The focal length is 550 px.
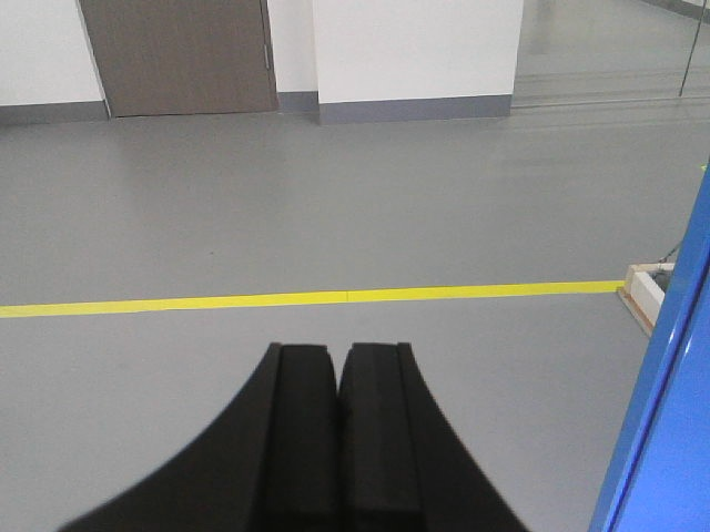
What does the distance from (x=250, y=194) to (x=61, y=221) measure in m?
0.704

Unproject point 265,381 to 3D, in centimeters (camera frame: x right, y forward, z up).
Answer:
(-1.4, 10.2, -2.6)

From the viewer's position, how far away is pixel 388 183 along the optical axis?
7.152 ft

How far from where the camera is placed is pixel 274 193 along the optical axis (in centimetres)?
216.2

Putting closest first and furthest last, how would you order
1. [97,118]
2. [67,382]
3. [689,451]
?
[689,451]
[67,382]
[97,118]

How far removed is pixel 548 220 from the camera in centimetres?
187.8

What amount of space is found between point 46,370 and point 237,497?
1.540 metres

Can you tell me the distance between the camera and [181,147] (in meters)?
2.627

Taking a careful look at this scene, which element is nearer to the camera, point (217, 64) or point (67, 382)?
point (67, 382)

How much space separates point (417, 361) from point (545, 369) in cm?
29.9

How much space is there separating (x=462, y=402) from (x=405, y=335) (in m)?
0.246

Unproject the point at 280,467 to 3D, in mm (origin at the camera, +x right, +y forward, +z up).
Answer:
(-10, 86, -35)

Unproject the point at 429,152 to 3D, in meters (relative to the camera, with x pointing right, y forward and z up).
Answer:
(0.388, 2.415, 0.396)

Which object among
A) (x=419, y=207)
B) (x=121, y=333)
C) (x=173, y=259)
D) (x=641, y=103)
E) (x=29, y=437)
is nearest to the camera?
(x=29, y=437)

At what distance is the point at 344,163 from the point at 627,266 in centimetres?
118.2

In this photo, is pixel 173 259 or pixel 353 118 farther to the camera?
pixel 353 118

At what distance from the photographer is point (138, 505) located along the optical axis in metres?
0.071

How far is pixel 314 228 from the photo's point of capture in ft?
6.283

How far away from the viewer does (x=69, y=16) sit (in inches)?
108.47

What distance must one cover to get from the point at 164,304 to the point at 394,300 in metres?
0.664

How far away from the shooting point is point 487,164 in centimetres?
227.0

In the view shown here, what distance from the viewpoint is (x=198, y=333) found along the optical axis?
1.482m
